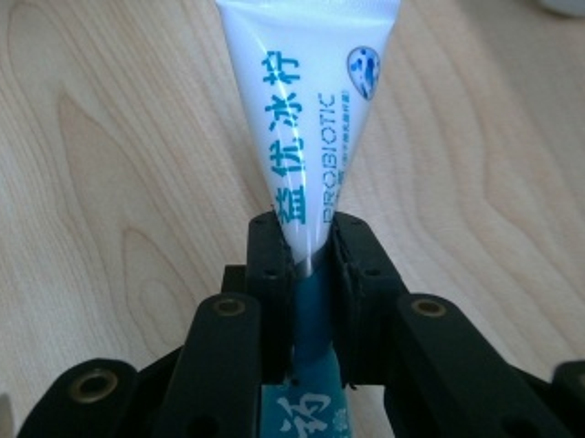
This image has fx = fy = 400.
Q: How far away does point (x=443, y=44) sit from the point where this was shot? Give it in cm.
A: 14.7 cm
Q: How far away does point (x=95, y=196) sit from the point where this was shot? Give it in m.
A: 0.138 m
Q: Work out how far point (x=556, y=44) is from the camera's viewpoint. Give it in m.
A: 0.149 m
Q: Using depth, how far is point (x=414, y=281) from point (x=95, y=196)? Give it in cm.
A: 11.5 cm
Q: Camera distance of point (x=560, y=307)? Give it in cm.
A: 13.9 cm
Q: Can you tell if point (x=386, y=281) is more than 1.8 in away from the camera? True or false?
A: true
